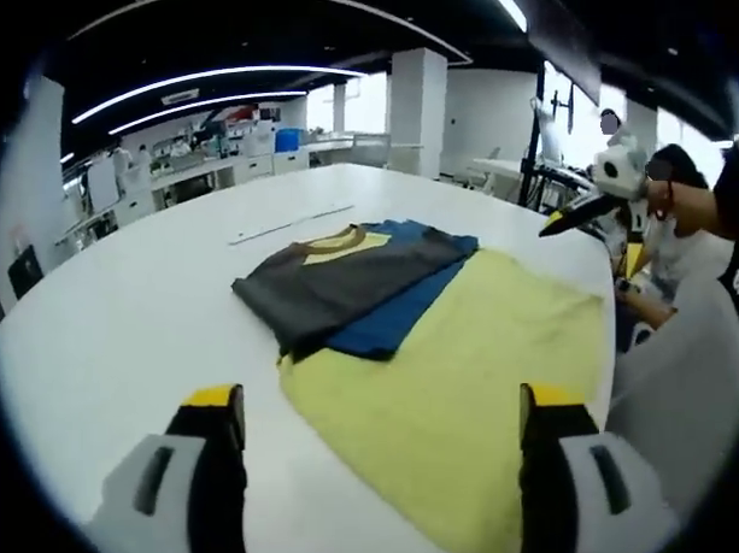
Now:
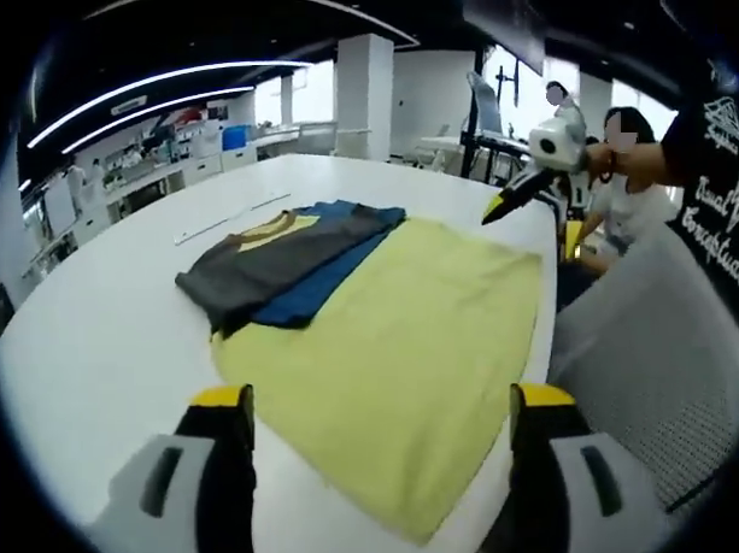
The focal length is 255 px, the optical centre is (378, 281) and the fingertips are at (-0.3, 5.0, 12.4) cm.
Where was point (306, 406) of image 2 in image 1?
[389, 447]
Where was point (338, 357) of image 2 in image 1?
[423, 396]
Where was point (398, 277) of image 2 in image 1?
[477, 313]
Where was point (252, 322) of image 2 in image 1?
[327, 347]
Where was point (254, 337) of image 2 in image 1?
[331, 366]
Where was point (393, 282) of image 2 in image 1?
[473, 318]
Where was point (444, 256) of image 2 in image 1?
[517, 292]
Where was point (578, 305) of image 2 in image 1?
[636, 353]
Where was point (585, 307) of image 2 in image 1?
[642, 356]
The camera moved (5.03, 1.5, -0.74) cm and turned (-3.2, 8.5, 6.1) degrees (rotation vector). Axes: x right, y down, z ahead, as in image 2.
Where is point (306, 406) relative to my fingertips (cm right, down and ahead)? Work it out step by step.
Same point in image 1: (389, 447)
Lens distortion: too large to triangulate
Depth by eye ≈ 16.7 cm
Right of the camera ≈ -5.3 cm
Down from the camera ≈ 9.2 cm
From the fingertips = (right, down, depth) - fingertips = (-5.3, 9.2, 16.7) - (-0.3, 5.0, 12.4) = (-5.0, 4.2, 4.3) cm
Would closing now pinch that exact spot? no
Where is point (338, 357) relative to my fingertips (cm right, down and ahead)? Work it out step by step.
Same point in image 1: (423, 396)
Lens distortion: too large to triangulate
Depth by eye ≈ 20.5 cm
Right of the camera ≈ -3.4 cm
Down from the camera ≈ 6.3 cm
From the fingertips = (right, down, depth) - fingertips = (-3.4, 6.3, 20.5) - (-0.3, 5.0, 12.4) = (-3.1, 1.3, 8.1) cm
Would closing now pinch that exact spot? no
